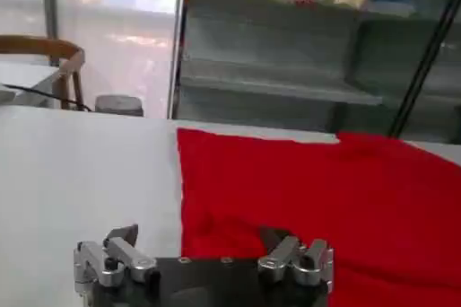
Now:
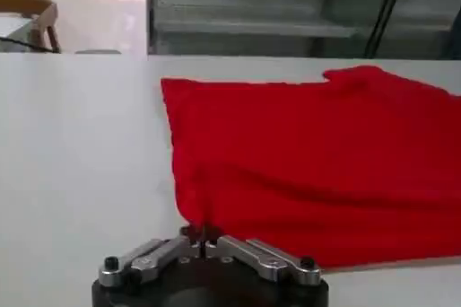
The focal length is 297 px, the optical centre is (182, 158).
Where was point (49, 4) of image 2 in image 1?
[78, 50]
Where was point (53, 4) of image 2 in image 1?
[81, 51]
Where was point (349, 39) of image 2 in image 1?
[375, 108]
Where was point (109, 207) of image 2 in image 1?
out of view
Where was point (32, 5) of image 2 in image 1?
[61, 49]
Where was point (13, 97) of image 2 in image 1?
[30, 168]
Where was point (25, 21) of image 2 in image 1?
[52, 71]
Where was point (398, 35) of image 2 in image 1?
[428, 108]
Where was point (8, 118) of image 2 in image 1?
[20, 200]
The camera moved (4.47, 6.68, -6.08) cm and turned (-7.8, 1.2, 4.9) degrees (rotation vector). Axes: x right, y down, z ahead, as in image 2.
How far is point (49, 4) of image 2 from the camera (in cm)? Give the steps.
In image 1: (78, 50)
Lens distortion: small
Corrected for the turn = (78, 50) rotated by (7.8, -1.2, -4.9) degrees = (53, 11)
Disparity in y = 11 − 4 = 7 px, too small to triangulate
Estimated depth ≈ 141.6 cm
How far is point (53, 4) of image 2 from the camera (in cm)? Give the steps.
In image 1: (81, 51)
Lens distortion: small
Corrected for the turn = (81, 51) rotated by (7.8, -1.2, -4.9) degrees = (57, 12)
Disparity in y = 12 − 4 = 8 px, too small to triangulate
Estimated depth ≈ 138.6 cm
